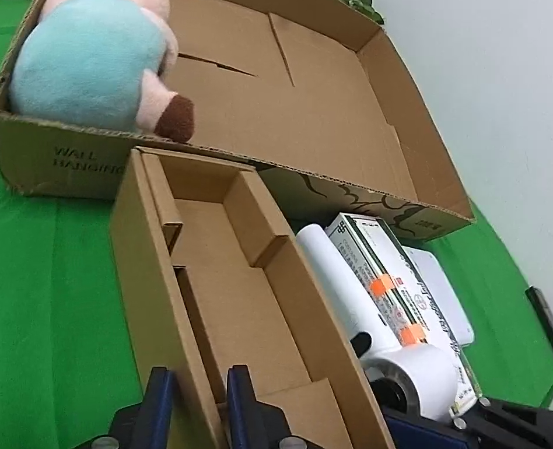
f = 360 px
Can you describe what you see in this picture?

Two open cardboard boxes sit on a green surface, one with a plush toy in it, with a few white items and a printed carton beside them and parts of my gripper at the bottom edge.

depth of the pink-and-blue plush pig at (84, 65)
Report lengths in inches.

About 6.6 inches.

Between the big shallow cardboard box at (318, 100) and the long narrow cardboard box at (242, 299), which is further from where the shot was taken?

The big shallow cardboard box.

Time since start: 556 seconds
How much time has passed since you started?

It has been 556 seconds since the start.

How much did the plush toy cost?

I can't tell the plush toy's price from a photo.

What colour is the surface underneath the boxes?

Bright green.

